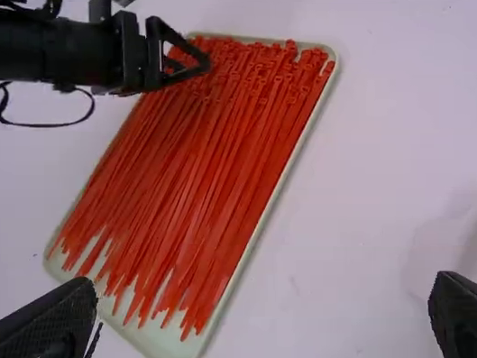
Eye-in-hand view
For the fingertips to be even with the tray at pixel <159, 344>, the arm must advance 15.4 centimetres.
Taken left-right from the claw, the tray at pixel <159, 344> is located 9.9 centimetres to the left.
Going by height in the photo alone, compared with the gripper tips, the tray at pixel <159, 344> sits lower.
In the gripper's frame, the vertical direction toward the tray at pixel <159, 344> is down.
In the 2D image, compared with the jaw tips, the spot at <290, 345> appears lower.
